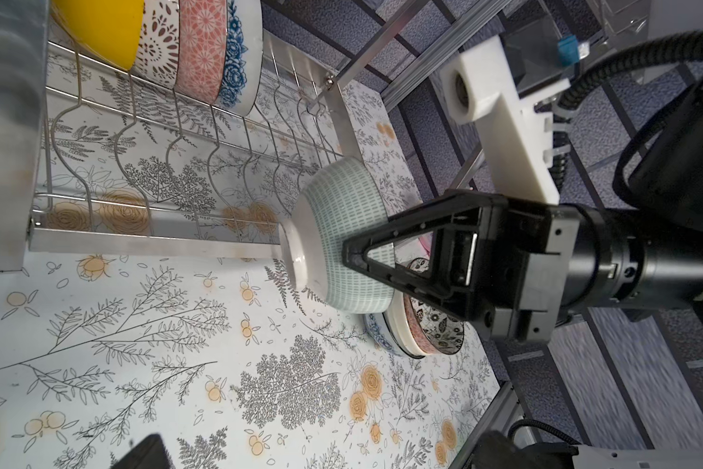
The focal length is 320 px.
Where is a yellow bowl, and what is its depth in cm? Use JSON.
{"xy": [98, 11], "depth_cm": 22.2}
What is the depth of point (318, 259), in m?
0.205
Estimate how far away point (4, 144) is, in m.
0.128
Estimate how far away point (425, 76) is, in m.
0.813
